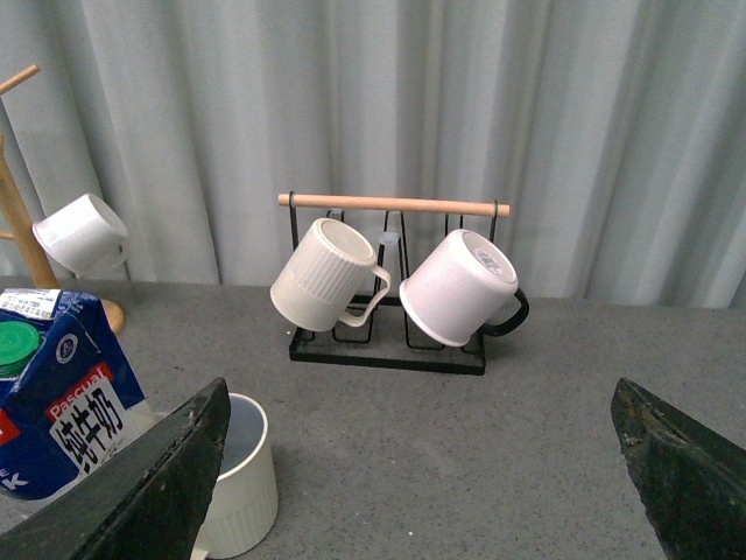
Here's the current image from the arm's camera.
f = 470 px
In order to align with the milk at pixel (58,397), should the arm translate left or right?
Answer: left
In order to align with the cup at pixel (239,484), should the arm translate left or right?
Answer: left
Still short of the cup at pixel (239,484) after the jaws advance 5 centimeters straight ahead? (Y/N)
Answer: Y.
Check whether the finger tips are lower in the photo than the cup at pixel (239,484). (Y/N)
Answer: N.
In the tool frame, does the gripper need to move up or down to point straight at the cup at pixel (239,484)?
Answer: down
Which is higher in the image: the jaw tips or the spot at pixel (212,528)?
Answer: The jaw tips.
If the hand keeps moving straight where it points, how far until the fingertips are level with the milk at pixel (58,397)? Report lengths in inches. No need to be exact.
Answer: 3
